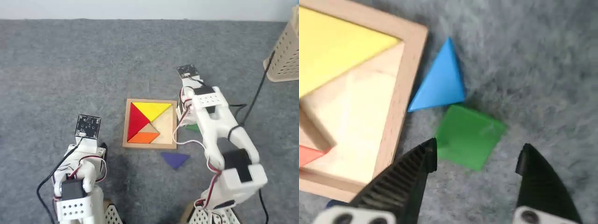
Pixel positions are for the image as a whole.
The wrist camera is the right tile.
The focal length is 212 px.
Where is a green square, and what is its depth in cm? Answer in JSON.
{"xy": [469, 136], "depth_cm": 12.4}
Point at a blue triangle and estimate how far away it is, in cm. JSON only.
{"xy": [439, 86], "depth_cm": 11.4}
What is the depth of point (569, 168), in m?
0.139
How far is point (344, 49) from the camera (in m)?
0.109
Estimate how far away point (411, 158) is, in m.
0.105
